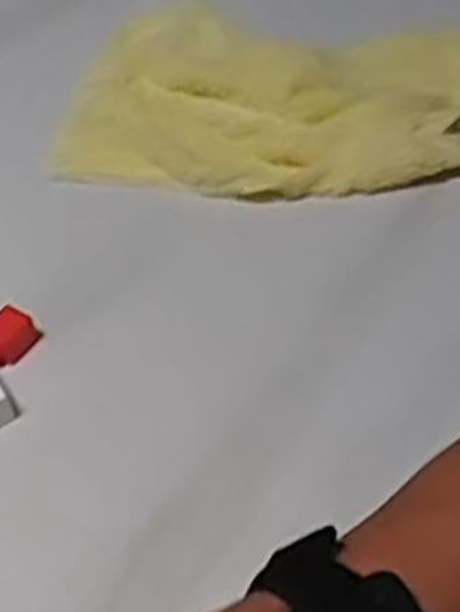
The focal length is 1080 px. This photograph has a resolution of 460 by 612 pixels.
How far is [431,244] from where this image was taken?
53.1 centimetres

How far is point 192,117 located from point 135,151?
0.04m

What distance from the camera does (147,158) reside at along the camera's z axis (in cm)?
55.2

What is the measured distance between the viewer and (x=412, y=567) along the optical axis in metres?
0.32

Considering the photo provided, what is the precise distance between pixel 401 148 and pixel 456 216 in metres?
0.04

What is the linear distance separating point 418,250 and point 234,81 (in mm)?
136

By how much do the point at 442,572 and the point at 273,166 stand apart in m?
0.27

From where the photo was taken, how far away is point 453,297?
53.1 centimetres

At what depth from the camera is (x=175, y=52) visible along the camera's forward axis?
1.986 ft

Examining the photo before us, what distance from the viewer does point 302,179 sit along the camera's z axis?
53.8cm

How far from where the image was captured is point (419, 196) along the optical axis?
53.3 centimetres

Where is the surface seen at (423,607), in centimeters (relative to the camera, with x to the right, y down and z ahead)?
(5.4, 8.4, 31.3)

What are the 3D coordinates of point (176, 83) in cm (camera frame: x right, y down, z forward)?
(-3.0, -12.4, 59.1)

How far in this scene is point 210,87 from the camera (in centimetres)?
57.9

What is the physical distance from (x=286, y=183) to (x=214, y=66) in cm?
9.4

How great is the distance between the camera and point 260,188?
0.54 m

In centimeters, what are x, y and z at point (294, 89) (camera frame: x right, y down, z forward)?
(3.4, -11.3, 56.2)
